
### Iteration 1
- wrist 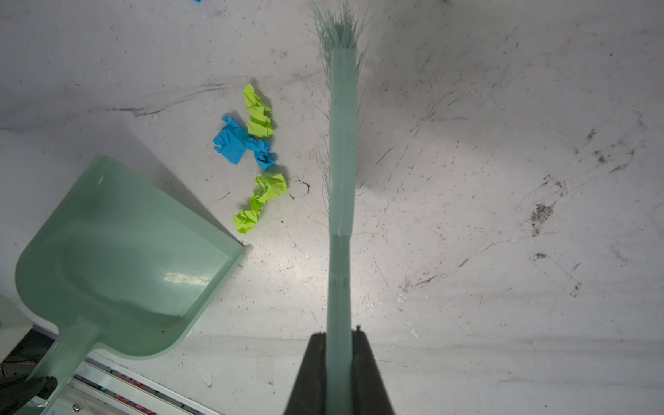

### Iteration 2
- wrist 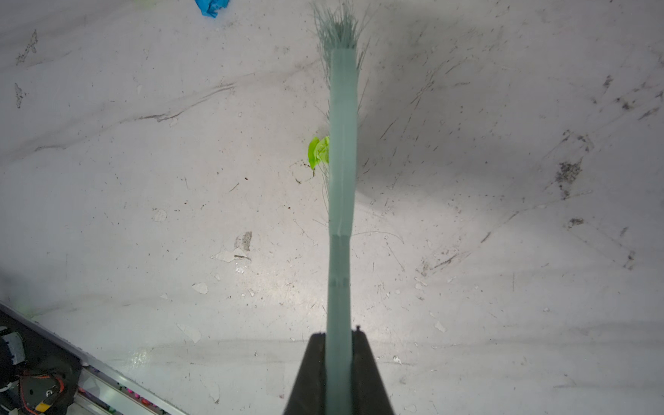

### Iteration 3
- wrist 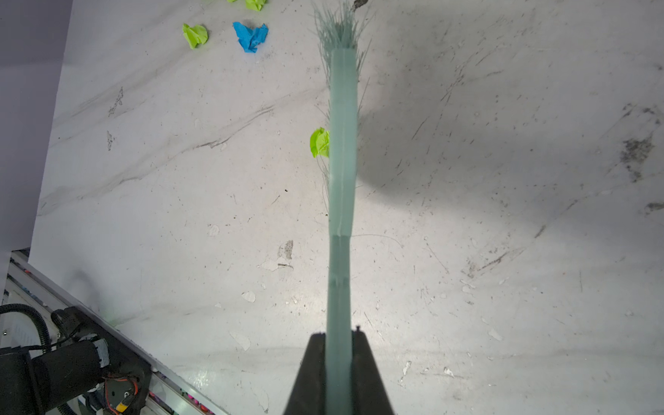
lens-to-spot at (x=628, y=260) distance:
0.170 m
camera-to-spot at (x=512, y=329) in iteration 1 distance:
0.242 m
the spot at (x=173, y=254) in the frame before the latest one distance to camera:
0.274 m
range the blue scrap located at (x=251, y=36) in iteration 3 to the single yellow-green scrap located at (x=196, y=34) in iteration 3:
0.085 m
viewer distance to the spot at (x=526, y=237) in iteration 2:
0.204 m
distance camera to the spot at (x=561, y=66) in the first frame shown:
0.196 m
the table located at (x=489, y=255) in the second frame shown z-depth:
0.211 m
